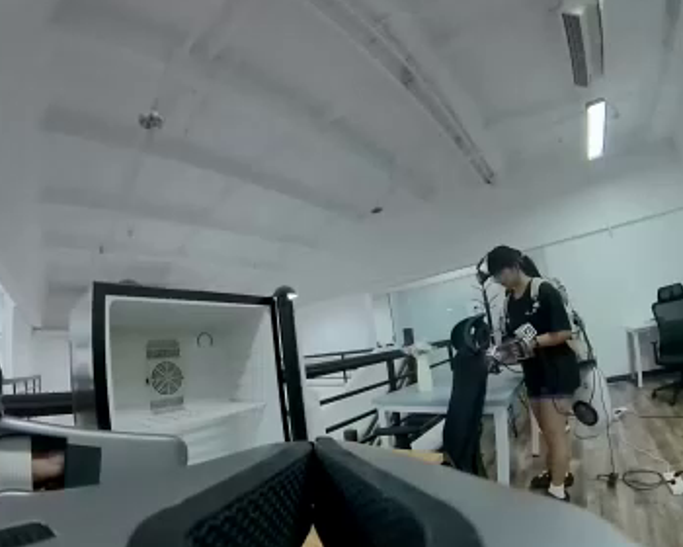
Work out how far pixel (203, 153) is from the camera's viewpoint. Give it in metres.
3.01 m.
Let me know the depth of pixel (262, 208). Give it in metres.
4.24 m.
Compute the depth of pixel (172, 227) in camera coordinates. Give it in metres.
3.91 m.
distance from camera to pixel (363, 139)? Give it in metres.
3.48 m.
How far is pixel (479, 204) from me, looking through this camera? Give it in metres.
4.61 m.
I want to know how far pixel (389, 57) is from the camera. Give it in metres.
2.34 m.
